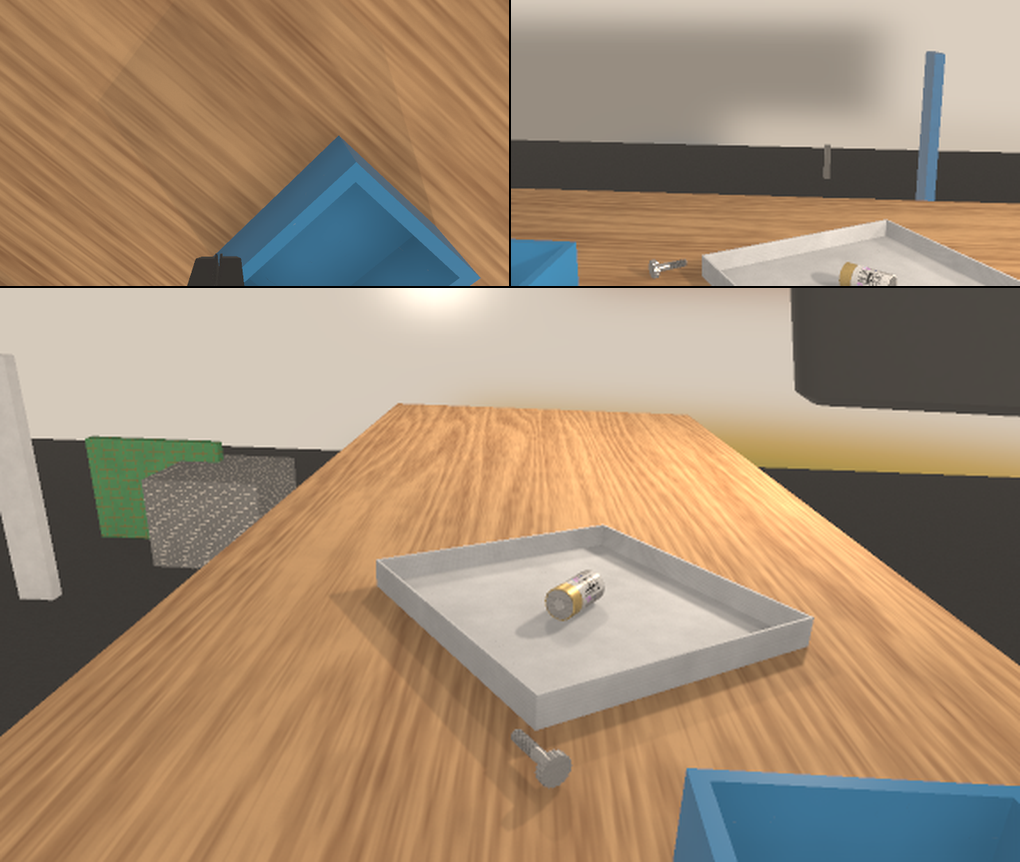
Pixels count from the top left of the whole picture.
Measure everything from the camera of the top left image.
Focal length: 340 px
Query: The bin is on the left or the right of the end effector? Answer in a sentence.
Result: For the bin, it's right.
Query: please estimate depth for the bin
Tell me briefly.
Result: About 24.5 cm from the camera.
